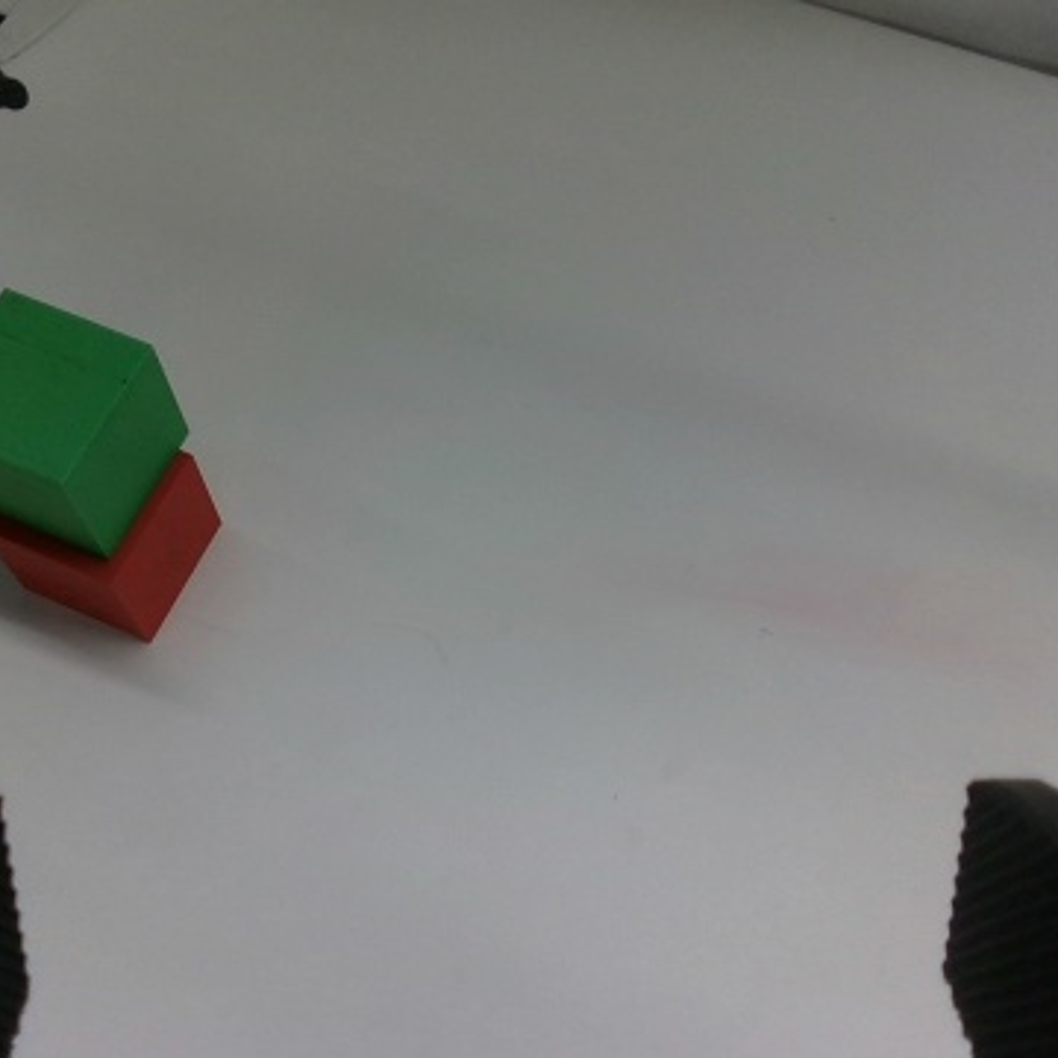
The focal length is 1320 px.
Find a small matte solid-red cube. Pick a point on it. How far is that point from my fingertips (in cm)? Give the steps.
Where the fingertips would meet: pixel (506, 894), depth ~ 11.9 cm
Small matte solid-red cube: pixel (121, 589), depth ~ 42.1 cm
Ahead = object depth - fingertip depth = 42.1 - 11.9 = 30.2 cm
Right of the fingertips ~ -10.3 cm
Down from the fingertips ~ -1.5 cm
Distance = sqrt(ahead**2 + right**2 + down**2) = sqrt(30.2**2 + (-10.3)**2 + (-1.5)**2) = 31.9 cm
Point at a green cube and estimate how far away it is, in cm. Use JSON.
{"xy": [48, 421], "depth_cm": 38.2}
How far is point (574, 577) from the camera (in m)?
0.45
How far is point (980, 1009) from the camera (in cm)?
11.4
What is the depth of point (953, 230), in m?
0.51
